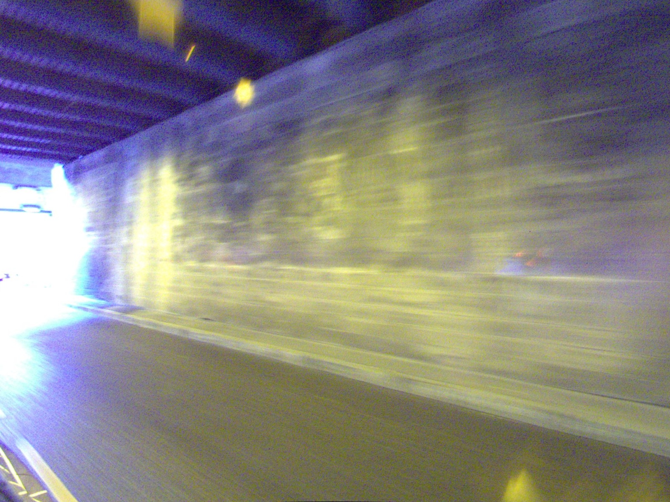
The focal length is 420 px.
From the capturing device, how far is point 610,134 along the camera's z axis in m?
3.75

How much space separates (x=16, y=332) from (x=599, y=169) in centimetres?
1036

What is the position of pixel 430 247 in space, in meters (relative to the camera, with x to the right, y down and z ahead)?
(1.13, -0.04, 4.96)

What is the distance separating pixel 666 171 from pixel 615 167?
375mm

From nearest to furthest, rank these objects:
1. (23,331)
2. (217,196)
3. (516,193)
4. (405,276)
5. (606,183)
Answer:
(606,183) < (516,193) < (405,276) < (217,196) < (23,331)

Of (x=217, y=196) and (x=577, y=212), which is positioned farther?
(x=217, y=196)

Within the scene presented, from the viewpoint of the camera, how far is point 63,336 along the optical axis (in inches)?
326

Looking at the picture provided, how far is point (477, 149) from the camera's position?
15.1ft

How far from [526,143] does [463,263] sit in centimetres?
138

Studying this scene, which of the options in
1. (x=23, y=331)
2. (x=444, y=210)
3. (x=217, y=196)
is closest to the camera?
(x=444, y=210)

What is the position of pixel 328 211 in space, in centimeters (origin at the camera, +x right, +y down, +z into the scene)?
(-10, -57, 611)

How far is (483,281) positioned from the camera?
4558mm

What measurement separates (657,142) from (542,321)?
180 cm

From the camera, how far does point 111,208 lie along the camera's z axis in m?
11.7

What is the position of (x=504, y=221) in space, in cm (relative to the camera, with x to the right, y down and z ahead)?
(178, -31, 439)

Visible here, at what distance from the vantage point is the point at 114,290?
11373 mm

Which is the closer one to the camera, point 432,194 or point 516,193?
point 516,193

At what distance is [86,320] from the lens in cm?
1036

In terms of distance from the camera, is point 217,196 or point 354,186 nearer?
point 354,186

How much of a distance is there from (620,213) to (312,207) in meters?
3.89

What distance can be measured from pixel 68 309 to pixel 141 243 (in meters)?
3.70

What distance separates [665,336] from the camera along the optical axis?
3.44m

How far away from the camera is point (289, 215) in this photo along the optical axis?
667 cm
